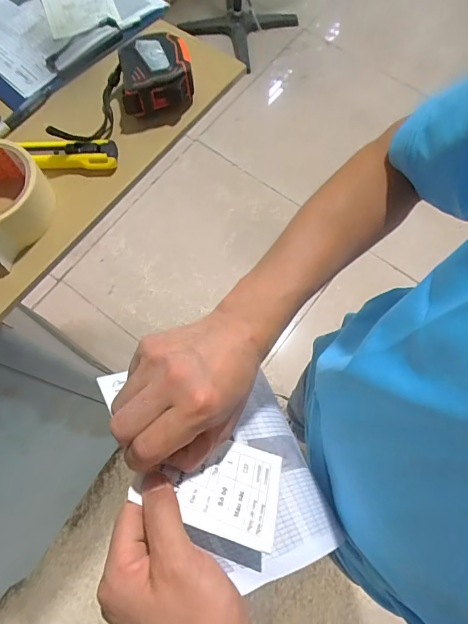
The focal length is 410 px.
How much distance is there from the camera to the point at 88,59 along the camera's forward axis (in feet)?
1.56

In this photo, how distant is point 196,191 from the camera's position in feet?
5.22

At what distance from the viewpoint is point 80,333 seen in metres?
1.41

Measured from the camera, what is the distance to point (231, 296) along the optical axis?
0.34 metres

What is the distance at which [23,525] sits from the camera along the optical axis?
1.21 metres

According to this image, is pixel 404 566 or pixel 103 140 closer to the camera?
pixel 404 566

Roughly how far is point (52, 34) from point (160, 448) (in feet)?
1.56

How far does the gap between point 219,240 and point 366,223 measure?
1215 millimetres

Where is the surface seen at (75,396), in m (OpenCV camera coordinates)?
(-0.300, 0.159, 0.782)

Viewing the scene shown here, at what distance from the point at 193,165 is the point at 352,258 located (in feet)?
4.70

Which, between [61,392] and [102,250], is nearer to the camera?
[61,392]

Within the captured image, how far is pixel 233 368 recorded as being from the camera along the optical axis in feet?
0.95

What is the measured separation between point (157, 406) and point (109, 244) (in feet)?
4.53

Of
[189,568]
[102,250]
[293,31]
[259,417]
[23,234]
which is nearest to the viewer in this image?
[189,568]

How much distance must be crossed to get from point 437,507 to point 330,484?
0.563ft

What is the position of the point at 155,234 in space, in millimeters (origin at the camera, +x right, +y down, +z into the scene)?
(-295, -290, 1562)

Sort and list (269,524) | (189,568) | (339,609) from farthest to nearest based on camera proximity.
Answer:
(339,609)
(269,524)
(189,568)

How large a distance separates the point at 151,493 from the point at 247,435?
0.14 metres

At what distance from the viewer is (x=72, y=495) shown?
1.28m

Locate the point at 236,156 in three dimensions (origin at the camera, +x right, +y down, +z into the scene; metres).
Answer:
(0.010, -0.702, 1.877)

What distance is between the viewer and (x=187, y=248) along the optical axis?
155.8 cm

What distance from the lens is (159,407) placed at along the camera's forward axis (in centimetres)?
26.4

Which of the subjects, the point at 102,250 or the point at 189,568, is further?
the point at 102,250
